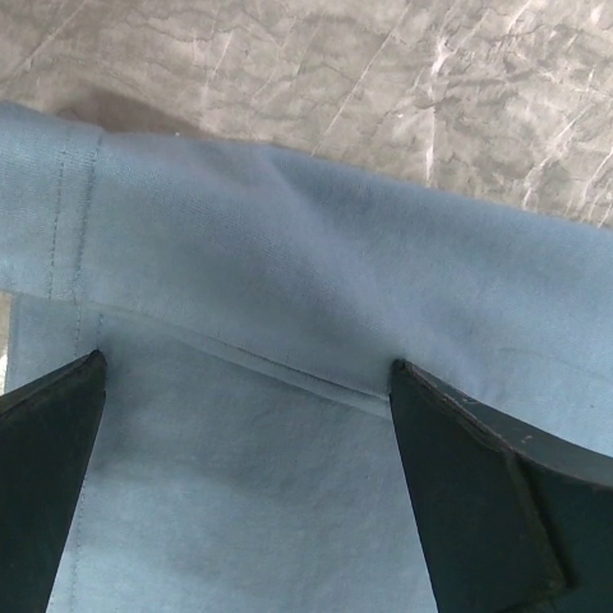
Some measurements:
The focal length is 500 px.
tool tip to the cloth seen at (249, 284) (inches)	1.0
